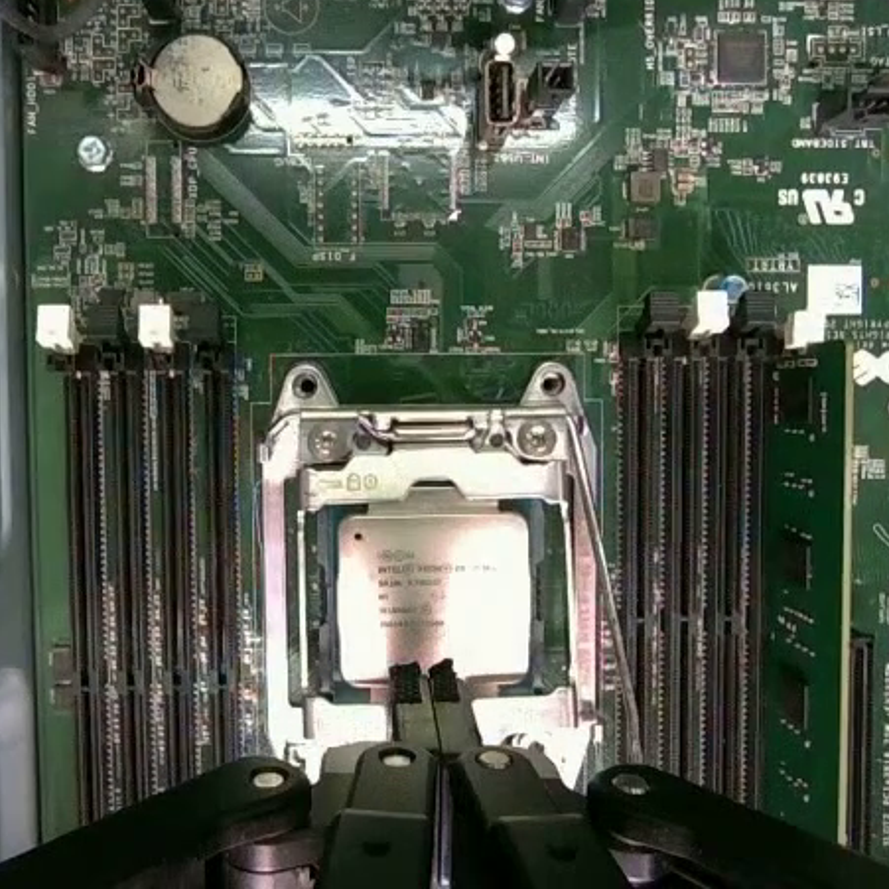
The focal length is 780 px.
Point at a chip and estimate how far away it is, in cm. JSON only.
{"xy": [738, 50], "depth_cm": 17.6}
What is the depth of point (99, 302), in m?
0.174
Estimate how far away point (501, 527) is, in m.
0.171
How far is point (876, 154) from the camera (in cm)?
17.9
